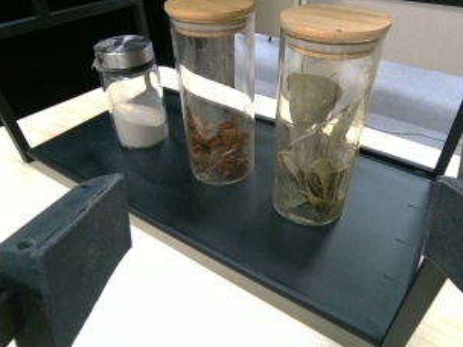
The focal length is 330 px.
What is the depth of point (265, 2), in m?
1.659
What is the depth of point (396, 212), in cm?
28.8
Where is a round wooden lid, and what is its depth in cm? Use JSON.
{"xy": [334, 23], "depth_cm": 19.2}
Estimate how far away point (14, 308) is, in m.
0.058
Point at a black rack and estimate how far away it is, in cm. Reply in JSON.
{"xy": [340, 267], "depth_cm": 24.5}
